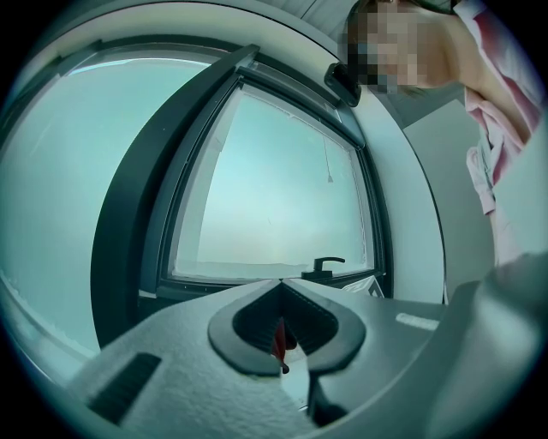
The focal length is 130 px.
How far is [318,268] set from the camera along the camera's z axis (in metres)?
0.37

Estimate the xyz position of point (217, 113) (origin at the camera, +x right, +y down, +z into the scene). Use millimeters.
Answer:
(-175, -308, 301)

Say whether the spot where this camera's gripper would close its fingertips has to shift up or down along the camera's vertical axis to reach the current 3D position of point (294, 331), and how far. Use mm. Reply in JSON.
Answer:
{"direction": "down", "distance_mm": 39}

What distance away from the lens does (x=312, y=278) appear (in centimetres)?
35.2

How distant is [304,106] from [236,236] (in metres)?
0.64

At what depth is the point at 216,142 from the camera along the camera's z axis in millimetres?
341

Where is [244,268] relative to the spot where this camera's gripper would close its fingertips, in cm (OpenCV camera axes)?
(-8.8, 7.5, 19.8)

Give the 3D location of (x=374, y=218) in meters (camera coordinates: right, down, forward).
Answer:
(0.500, 0.001, 0.569)

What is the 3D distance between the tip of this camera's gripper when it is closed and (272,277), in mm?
251

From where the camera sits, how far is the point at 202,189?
0.984 ft

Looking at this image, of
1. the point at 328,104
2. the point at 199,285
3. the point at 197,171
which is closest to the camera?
the point at 199,285

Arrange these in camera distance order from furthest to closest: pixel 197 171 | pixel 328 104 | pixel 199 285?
pixel 328 104
pixel 197 171
pixel 199 285

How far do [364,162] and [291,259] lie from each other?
0.73 meters

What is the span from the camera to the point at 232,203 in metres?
0.33

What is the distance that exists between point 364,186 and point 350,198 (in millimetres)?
140

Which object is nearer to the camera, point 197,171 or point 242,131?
point 197,171

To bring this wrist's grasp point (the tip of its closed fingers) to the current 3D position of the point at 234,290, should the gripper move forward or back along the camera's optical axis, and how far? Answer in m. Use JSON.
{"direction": "back", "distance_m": 0.024}

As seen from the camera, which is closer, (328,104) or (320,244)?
(320,244)

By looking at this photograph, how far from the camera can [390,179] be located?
0.58 meters

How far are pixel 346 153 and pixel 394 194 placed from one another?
0.38m

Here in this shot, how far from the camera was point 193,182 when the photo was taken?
29.0cm

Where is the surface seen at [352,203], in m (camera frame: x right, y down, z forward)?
(0.391, -0.074, 0.610)

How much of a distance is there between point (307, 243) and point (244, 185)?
27.0 cm

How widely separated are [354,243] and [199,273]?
0.62m

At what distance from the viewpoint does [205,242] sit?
0.28 metres

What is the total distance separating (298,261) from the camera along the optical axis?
383mm
